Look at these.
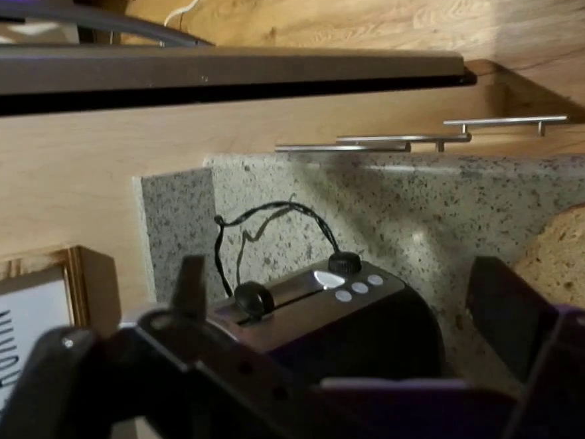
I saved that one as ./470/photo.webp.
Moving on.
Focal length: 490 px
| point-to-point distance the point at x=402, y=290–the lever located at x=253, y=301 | 12.7 centimeters |
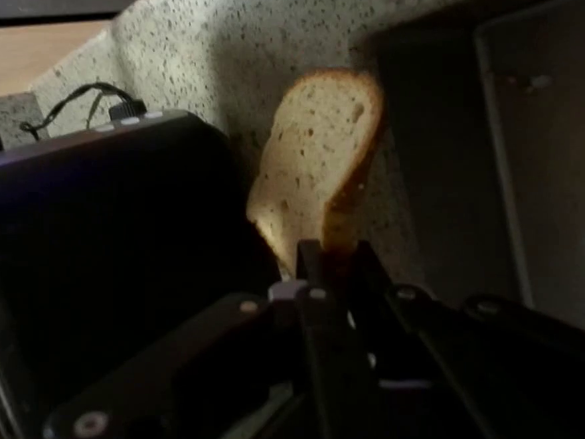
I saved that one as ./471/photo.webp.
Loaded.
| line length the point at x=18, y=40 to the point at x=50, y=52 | 3.8 centimeters |
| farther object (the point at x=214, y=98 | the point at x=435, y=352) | The point at x=214, y=98 |
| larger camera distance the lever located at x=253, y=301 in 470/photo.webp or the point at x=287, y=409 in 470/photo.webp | The lever located at x=253, y=301 in 470/photo.webp |
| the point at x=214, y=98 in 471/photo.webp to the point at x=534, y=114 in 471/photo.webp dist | 22.8 centimeters |
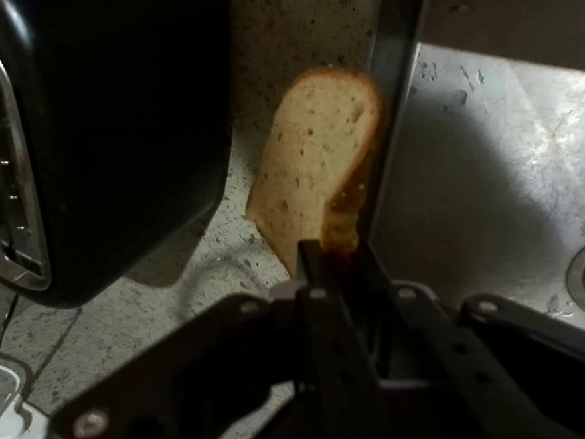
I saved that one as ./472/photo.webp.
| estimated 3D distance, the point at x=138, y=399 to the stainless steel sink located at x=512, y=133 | 48.2 centimeters |
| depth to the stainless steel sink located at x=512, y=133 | 49.0 centimeters |
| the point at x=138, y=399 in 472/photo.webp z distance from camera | 8.7 centimeters |
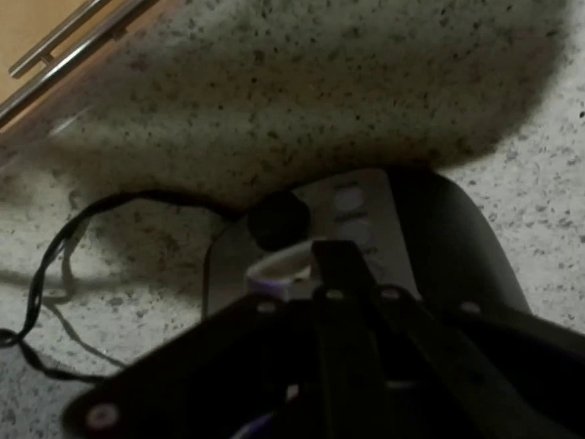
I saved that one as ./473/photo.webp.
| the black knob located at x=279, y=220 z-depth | 21.9 centimeters |
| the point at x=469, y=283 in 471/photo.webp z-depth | 34.8 centimeters |
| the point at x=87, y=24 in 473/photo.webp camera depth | 39.6 centimeters |
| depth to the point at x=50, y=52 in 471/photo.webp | 57.6 centimeters |
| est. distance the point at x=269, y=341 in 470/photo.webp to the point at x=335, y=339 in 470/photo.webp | 5.1 centimeters |
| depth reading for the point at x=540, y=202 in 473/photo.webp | 28.3 centimeters |
